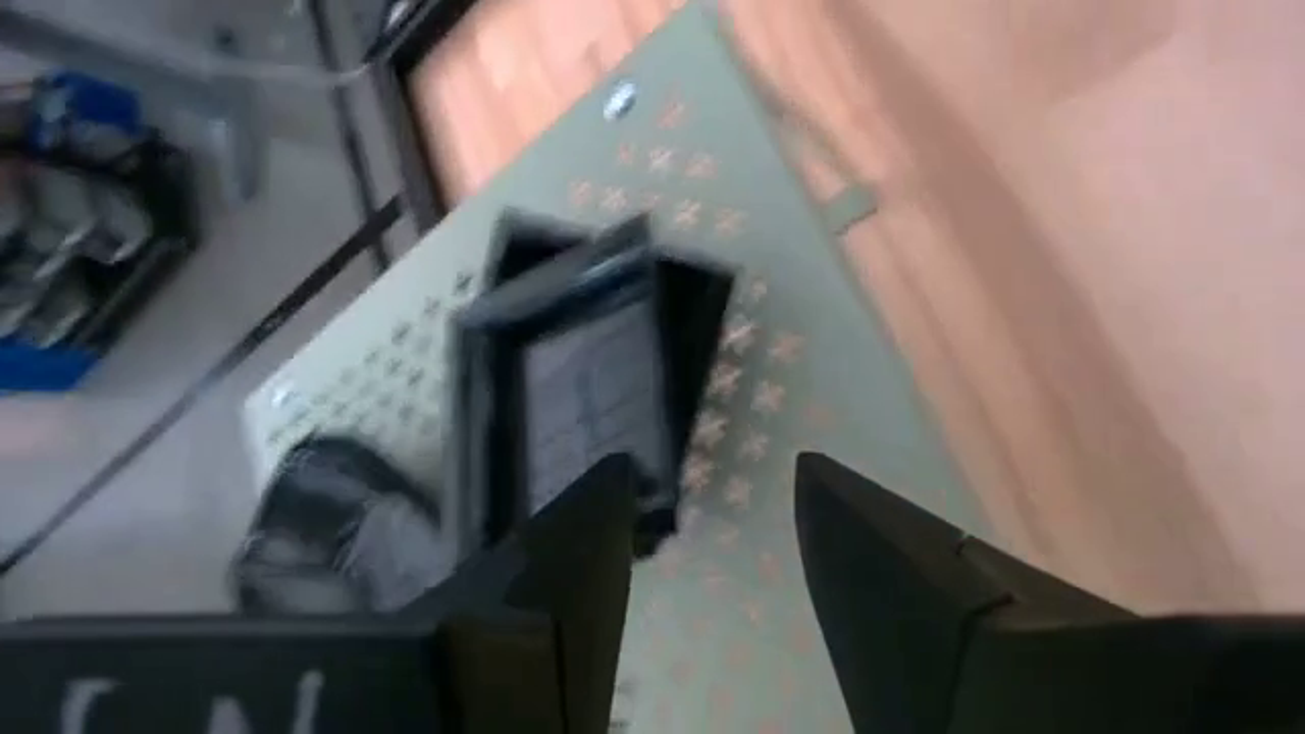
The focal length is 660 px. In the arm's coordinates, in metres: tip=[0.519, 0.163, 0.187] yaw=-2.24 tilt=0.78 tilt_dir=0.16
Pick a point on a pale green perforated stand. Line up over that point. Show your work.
Pale green perforated stand: at (818, 349)
Where the gripper would land: (965, 477)
Error right in the picture ≈ 0.005 m, after correcting for the viewing angle (in raw pixels, the point is left of the landing spot)
Error up in the picture ≈ 0.028 m
Picture right, in the arm's axes = (cos(yaw), sin(yaw)) = (cos(-2.24), sin(-2.24)) = (-0.620, -0.784)
Picture up, in the arm's axes = (-sin(yaw), cos(yaw)) = (0.784, -0.620)
Move = error right × picture right + error up × picture up = 0.005 × (-0.620, -0.784) + 0.028 × (0.784, -0.620) = (0.019, -0.021) m
New position = tip + move = (0.519, 0.163) + (0.019, -0.021) = (0.538, 0.142) m
Length of the move = √(0.019² + (-0.021)²) = 0.028 m
Lined up before moving (within 0.02 m)? 0.028 ≥ 0.02, so no
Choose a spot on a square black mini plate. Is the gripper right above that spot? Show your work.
Square black mini plate: at (582, 388)
Where the gripper would land: (965, 477)
Error right in the picture ≈ -0.038 m
Error up in the picture ≈ 0.021 m
Picture right, in the arm's axes = (cos(yaw), sin(yaw)) = (cos(-2.24), sin(-2.24)) = (-0.620, -0.784)
Picture up, in the arm's axes = (-sin(yaw), cos(yaw)) = (0.784, -0.620)
Move = error right × picture right + error up × picture up = -0.038 × (-0.620, -0.784) + 0.021 × (0.784, -0.620) = (0.040, 0.017) m
New position = tip + move = (0.519, 0.163) + (0.040, 0.017) = (0.559, 0.180) m
Length of the move = √(0.040² + 0.017²) = 0.043 m
Lined up (within 0.02 m)? 0.043 ≥ 0.02, so no
